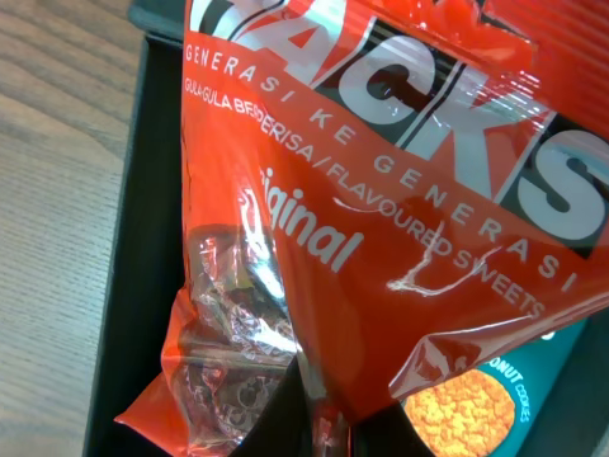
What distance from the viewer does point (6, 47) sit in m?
0.216

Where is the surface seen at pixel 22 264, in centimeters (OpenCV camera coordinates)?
(-16.5, 2.1, 25.0)

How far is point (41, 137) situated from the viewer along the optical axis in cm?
22.7

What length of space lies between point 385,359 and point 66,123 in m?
0.219

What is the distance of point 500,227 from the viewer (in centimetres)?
7.3

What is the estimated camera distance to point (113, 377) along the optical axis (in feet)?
0.552

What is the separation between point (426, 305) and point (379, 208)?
0.064 feet

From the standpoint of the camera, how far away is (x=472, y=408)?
185 mm

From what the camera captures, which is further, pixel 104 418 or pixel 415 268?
pixel 104 418

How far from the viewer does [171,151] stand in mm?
167

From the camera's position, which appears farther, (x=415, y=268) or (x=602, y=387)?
(x=602, y=387)

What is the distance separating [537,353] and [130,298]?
0.174 meters

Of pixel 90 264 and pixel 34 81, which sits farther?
pixel 90 264

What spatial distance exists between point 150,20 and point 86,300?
0.598 ft

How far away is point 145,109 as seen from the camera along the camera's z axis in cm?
14.5

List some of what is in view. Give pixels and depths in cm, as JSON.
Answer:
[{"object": "red packet", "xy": [405, 191], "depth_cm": 7.7}, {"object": "container wall", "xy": [131, 254], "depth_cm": 15.9}]

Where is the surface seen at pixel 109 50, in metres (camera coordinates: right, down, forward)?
(-0.096, -0.088, 0.209)

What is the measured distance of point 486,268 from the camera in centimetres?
7.2
